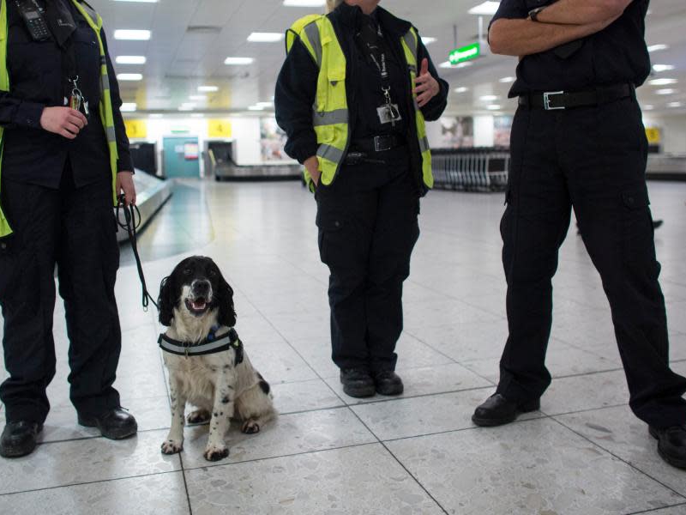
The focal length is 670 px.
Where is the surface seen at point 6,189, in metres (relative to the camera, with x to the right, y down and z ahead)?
(-1.18, -0.24, 2.30)

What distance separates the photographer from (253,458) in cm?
228

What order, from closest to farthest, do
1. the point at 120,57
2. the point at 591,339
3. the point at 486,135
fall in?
the point at 591,339 → the point at 120,57 → the point at 486,135

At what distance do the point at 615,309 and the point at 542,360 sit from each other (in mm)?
418

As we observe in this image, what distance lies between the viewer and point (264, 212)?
1306 centimetres

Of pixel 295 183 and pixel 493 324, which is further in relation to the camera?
pixel 295 183

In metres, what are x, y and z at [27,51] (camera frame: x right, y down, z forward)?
(-1.09, -0.71, 2.26)

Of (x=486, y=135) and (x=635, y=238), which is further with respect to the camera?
(x=486, y=135)

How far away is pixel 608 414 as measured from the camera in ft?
8.57

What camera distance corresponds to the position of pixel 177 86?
25660 millimetres

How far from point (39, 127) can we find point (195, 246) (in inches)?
227

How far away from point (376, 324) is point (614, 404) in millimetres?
1005

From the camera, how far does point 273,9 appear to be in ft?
44.5

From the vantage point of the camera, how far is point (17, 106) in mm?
2195

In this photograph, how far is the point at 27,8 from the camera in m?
2.27

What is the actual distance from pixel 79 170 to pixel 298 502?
1384 millimetres

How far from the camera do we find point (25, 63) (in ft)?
7.47

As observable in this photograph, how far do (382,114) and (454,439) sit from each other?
1315 millimetres

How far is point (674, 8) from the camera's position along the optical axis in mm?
14730

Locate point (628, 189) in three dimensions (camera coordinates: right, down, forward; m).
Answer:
(0.94, -0.22, 2.24)

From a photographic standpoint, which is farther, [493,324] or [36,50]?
[493,324]

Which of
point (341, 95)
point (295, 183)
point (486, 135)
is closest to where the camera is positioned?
point (341, 95)

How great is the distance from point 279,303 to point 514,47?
2864 mm
